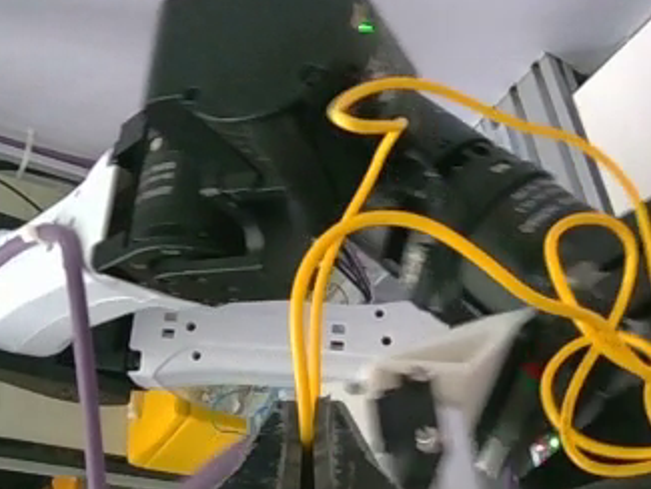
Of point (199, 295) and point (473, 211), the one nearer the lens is point (473, 211).
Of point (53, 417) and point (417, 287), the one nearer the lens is point (417, 287).
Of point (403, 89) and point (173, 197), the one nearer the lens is point (403, 89).
